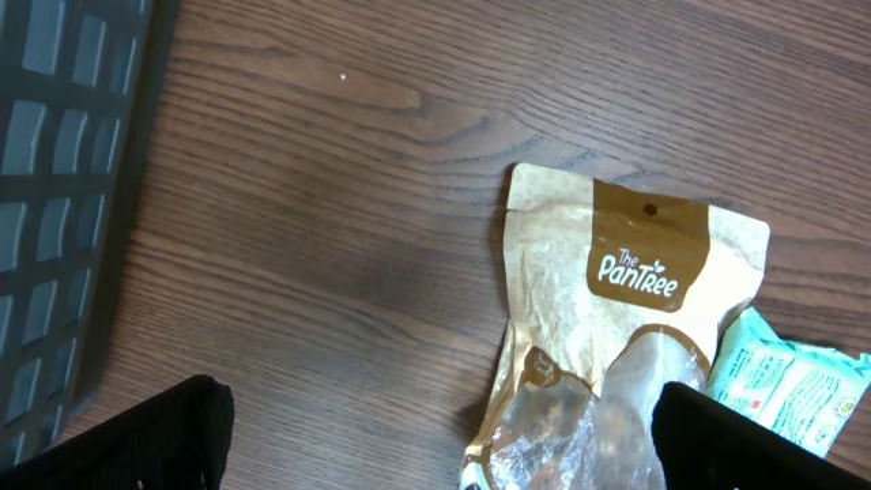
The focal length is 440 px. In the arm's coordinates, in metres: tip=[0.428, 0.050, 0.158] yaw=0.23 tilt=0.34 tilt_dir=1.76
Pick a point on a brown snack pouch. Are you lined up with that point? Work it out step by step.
Brown snack pouch: pixel (633, 264)
Spot straight below the gripper: (432, 271)
Offset right in the image ≈ 0.104 m
Offset up in the image ≈ 0.010 m
Image right, in the arm's axes = (cos(yaw), sin(yaw)) = (cos(0.23), sin(0.23)) = (0.974, 0.228)
Image up, in the arm's axes = (-sin(yaw), cos(yaw)) = (-0.228, 0.974)
Move = offset right · image right + offset up · image up = 0.104 · (0.974, 0.228) + 0.010 · (-0.228, 0.974) = (0.099, 0.033) m
Target = tip + move = (0.428, 0.050) + (0.099, 0.033) = (0.527, 0.083) m
Distance to move = √(0.099² + 0.033²) = 0.104 m
Lined up (within 0.02 m)? 0.104 ≥ 0.02, so no
